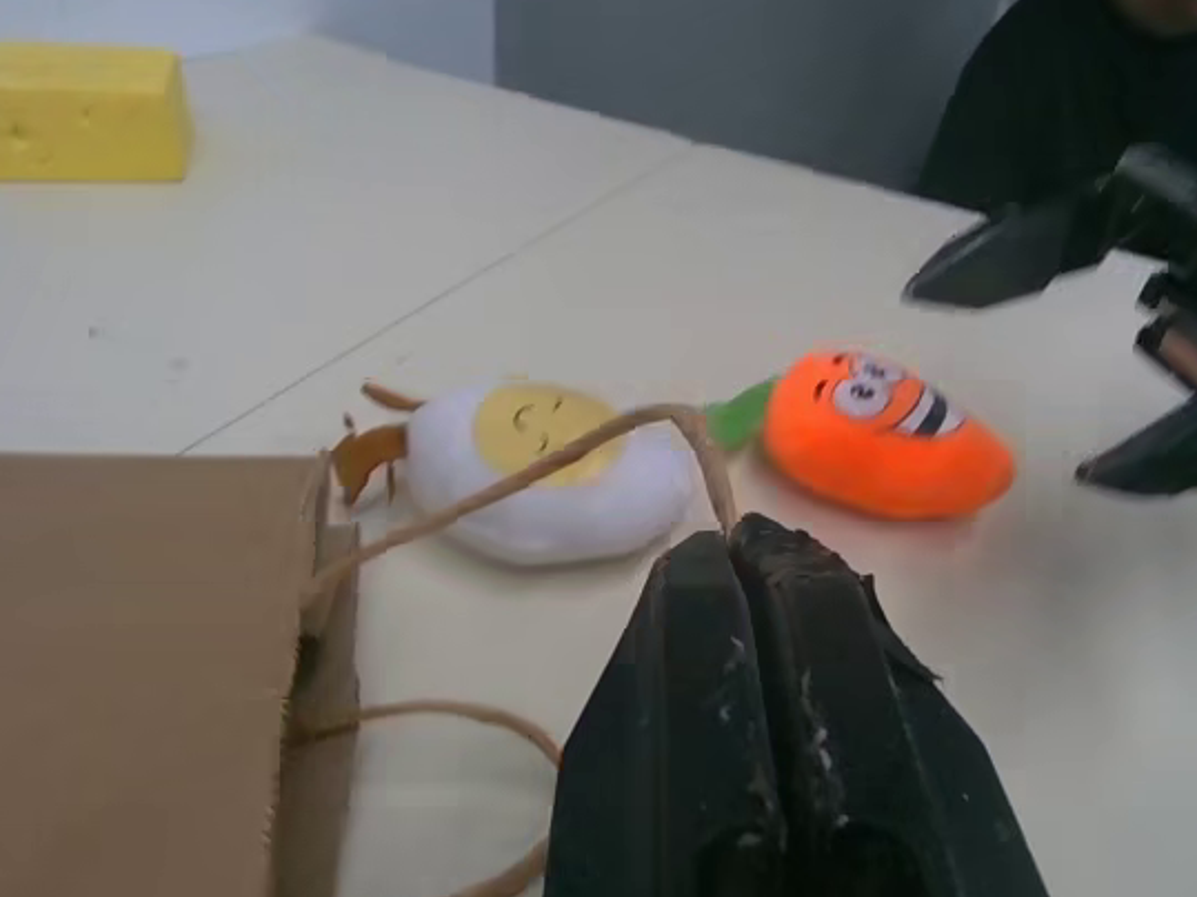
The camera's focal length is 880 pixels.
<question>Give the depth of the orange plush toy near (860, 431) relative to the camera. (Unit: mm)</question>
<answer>Depth: 308 mm.</answer>
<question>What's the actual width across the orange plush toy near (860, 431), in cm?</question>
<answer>Looks like 5.2 cm.</answer>
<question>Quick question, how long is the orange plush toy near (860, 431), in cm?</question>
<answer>That's around 8.4 cm.</answer>
